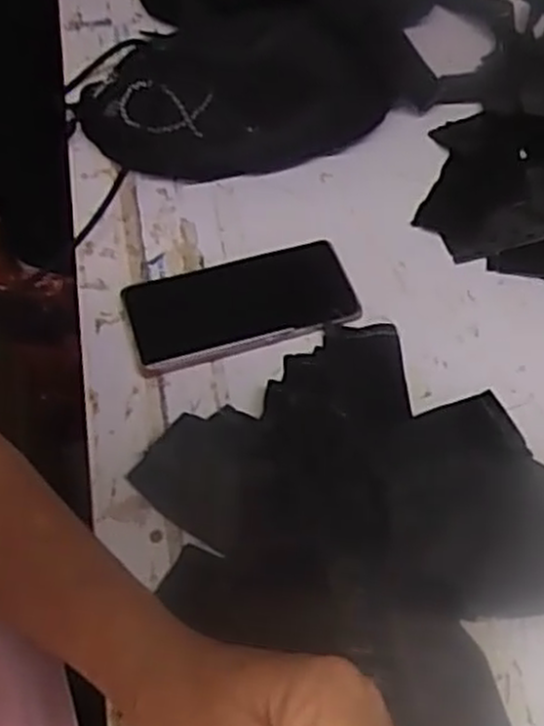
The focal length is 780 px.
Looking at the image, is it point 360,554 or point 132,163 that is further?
point 132,163

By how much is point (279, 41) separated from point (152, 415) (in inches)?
13.54

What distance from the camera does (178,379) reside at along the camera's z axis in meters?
0.54

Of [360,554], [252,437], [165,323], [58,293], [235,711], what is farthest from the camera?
[58,293]

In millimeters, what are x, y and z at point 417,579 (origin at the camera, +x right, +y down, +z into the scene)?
(81, 120, 429)

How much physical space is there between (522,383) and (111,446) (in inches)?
11.21

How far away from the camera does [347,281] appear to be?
1.888ft

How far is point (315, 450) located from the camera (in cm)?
46.5

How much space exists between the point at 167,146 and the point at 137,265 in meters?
0.11

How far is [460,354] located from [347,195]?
0.567ft

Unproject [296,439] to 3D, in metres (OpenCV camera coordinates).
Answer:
(0.015, 0.047, 0.475)

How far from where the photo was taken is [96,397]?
1.742 ft

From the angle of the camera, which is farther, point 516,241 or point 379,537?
point 516,241

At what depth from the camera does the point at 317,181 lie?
64.5 cm

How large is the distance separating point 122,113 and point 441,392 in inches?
13.26

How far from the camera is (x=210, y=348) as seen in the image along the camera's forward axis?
541 millimetres

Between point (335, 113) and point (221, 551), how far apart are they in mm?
369

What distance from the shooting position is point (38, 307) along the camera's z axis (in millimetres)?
1482

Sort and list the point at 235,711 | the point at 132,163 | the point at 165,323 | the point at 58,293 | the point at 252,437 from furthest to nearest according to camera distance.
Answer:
the point at 58,293 → the point at 132,163 → the point at 165,323 → the point at 252,437 → the point at 235,711

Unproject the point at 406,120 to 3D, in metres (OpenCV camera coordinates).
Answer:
(0.117, -0.212, 0.680)

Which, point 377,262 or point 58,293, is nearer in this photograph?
point 377,262

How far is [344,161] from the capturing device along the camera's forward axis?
65.6 centimetres

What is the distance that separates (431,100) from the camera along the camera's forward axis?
679 millimetres
